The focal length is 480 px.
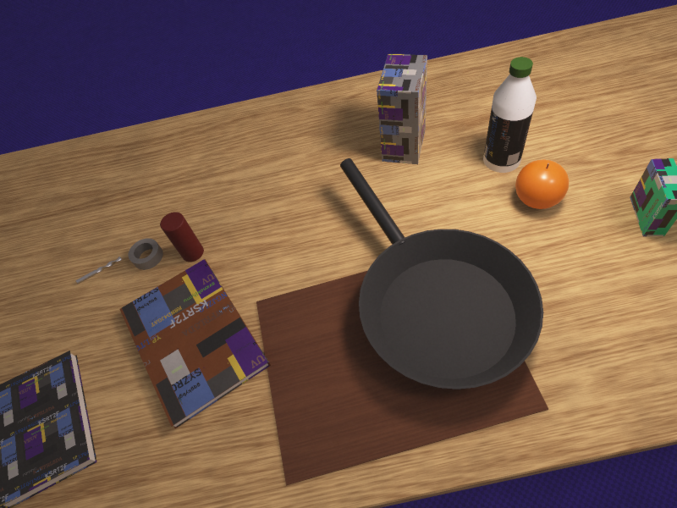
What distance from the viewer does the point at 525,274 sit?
0.657 m

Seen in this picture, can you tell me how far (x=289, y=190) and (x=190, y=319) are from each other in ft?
0.936

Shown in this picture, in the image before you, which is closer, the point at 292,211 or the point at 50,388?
the point at 50,388

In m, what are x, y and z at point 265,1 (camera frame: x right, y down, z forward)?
(-0.395, -1.364, 2.607)

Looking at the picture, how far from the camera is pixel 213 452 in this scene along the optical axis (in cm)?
62.1

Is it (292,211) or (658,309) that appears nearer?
(658,309)

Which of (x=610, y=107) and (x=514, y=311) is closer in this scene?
(x=514, y=311)

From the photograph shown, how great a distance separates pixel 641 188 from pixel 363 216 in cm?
42.0

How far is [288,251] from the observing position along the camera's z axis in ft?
2.573

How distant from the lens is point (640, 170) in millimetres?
784

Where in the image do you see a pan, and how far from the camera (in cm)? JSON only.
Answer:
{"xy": [446, 302], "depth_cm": 69.0}

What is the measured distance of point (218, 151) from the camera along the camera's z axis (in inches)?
37.07

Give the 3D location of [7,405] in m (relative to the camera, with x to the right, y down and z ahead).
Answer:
(-0.464, 0.211, 0.676)

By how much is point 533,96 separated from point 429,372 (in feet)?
1.402

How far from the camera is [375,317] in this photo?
26.71 inches

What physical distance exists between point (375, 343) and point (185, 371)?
0.268 meters

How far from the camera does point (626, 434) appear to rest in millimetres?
571

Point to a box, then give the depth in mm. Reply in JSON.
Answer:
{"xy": [656, 197], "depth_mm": 675}

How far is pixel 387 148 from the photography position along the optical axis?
839mm
